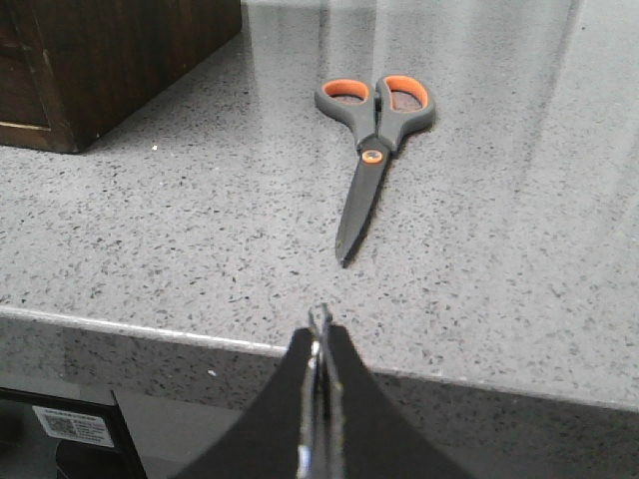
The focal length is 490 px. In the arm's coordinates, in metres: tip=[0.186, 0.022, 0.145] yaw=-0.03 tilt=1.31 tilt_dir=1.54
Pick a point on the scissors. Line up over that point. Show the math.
Scissors: at (371, 150)
Going straight down, the gripper lands at: (327, 456)
Error right in the image ≈ 0.030 m
Error up in the image ≈ 0.168 m
Image right, in the arm's axes = (cos(yaw), sin(yaw)) = (cos(-0.03), sin(-0.03)) = (1.000, -0.030)
Image up, in the arm's axes = (-sin(yaw), cos(yaw)) = (0.030, 1.000)
Move = error right × image right + error up × image up = 0.030 × (1.000, -0.030) + 0.168 × (0.030, 1.000) = (0.035, 0.167) m
Target = tip + move = (0.186, 0.022) + (0.035, 0.167) = (0.221, 0.189) m
Length of the move = √(0.035² + 0.167²) = 0.171 m
Lined up to begin with (within 0.02 m)? 0.171 ≥ 0.02, so no
